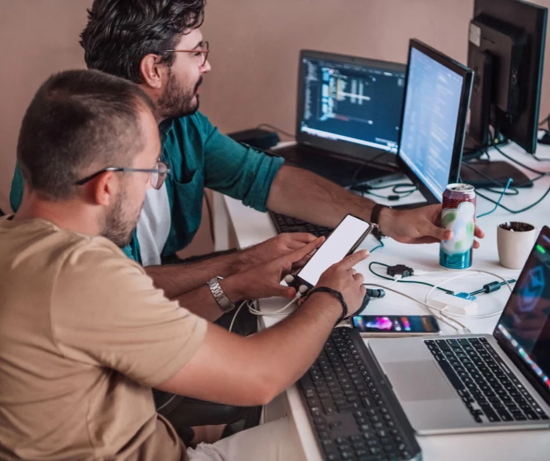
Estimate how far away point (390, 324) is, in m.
1.263
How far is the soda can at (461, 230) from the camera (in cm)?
146.0
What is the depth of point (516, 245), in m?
1.479
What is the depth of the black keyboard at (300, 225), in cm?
176.9
